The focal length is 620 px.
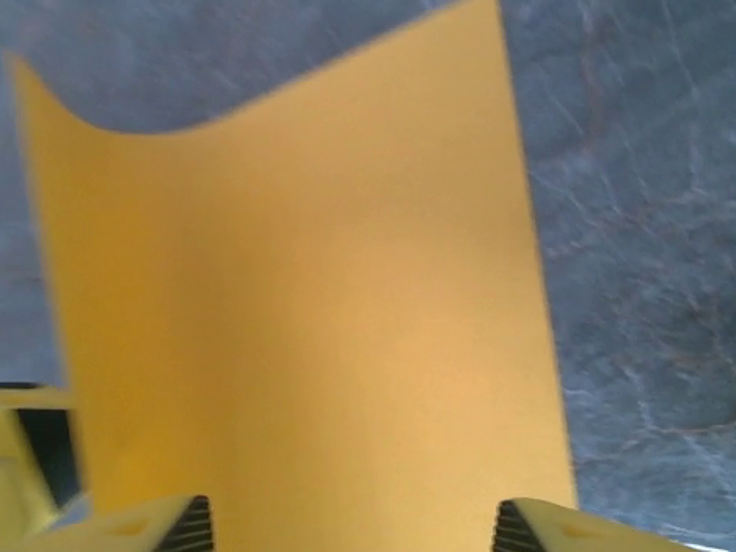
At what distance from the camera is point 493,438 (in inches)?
5.50

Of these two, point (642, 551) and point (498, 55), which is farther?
point (498, 55)

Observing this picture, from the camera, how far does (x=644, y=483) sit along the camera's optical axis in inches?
4.71

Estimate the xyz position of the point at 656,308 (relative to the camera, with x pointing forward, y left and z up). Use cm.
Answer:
(11.5, -5.4, -0.6)

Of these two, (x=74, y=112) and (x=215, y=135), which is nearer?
(x=215, y=135)

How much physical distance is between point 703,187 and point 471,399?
0.215 feet

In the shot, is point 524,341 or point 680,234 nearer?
point 680,234

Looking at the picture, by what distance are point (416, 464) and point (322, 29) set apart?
4.51 inches

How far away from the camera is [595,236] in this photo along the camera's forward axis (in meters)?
0.121

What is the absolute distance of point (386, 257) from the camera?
0.504ft

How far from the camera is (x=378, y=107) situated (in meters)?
0.151

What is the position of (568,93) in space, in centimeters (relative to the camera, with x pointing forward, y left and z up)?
(12.1, -3.9, 3.6)

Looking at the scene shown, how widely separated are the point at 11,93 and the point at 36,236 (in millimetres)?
68

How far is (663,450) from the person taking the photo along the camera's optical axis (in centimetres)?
11.7

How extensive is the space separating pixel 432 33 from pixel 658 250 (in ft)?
0.222

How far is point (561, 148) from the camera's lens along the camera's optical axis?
0.405 feet

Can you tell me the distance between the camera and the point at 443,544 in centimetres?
15.2

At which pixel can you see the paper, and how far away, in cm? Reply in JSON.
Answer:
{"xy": [298, 283], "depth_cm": 17.5}
